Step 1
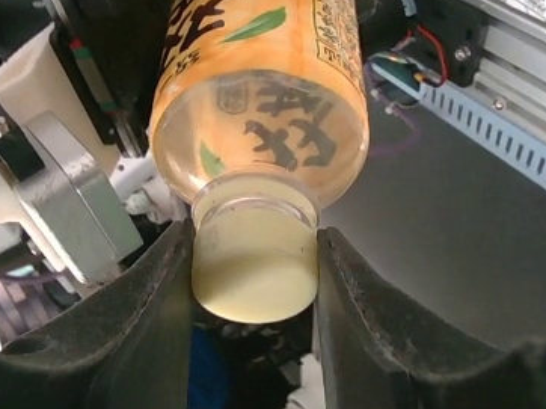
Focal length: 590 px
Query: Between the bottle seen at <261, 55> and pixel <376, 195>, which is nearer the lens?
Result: The bottle seen at <261, 55>
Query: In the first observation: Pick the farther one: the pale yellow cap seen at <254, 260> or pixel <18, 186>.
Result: Pixel <18, 186>
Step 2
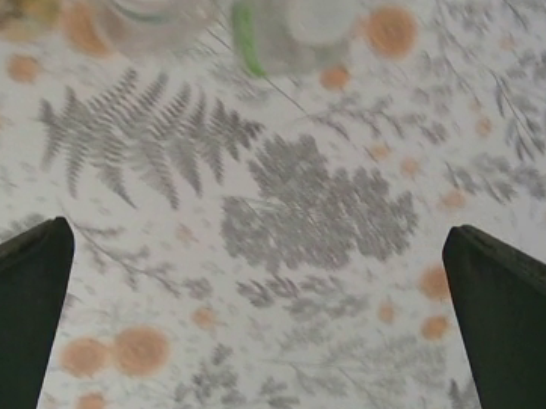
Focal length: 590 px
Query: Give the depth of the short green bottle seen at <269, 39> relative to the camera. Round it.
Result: 30 cm
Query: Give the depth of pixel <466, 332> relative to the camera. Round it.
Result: 14 cm
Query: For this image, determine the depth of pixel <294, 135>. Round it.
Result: 44 cm
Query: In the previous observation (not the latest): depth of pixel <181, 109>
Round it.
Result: 14 cm
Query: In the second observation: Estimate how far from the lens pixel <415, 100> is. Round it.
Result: 46 cm
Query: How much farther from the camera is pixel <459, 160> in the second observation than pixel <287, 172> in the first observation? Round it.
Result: 33 cm
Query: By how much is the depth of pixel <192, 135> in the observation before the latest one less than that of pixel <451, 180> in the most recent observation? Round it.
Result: 33 cm
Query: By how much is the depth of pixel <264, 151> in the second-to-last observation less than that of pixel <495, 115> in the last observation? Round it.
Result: 33 cm
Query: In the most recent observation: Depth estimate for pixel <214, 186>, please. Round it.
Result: 44 cm
